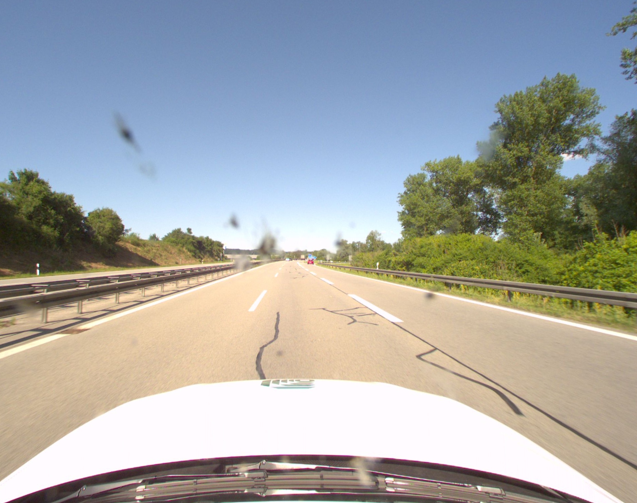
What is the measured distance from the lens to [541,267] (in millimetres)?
31163

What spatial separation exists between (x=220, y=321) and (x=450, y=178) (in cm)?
8526

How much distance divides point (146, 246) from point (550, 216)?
3067 inches

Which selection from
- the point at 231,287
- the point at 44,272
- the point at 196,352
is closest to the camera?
the point at 196,352

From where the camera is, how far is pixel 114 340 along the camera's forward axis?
5.84 metres

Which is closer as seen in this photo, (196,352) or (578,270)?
(196,352)

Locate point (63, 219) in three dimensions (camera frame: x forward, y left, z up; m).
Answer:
(35.79, 30.28, 3.75)

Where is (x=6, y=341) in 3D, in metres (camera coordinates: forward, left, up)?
(5.57, 5.92, -1.68)

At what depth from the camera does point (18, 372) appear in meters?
4.06

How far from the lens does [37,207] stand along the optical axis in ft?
108

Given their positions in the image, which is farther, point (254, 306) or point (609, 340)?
point (254, 306)

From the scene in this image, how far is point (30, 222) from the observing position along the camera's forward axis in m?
31.9

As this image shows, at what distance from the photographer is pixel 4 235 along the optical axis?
28872mm

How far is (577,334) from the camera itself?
696 cm

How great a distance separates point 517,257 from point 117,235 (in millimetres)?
49645

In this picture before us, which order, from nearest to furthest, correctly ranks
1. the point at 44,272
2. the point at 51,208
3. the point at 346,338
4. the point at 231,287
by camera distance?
the point at 346,338 < the point at 231,287 < the point at 44,272 < the point at 51,208

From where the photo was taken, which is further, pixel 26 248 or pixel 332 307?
pixel 26 248

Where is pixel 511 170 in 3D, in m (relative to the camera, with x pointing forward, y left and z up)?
(64.43, -34.53, 14.46)

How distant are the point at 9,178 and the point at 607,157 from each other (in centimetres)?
7946

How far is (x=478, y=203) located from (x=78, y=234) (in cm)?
8193

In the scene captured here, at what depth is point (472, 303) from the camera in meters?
11.5

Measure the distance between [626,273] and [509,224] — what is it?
181 feet

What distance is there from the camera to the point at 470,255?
116ft
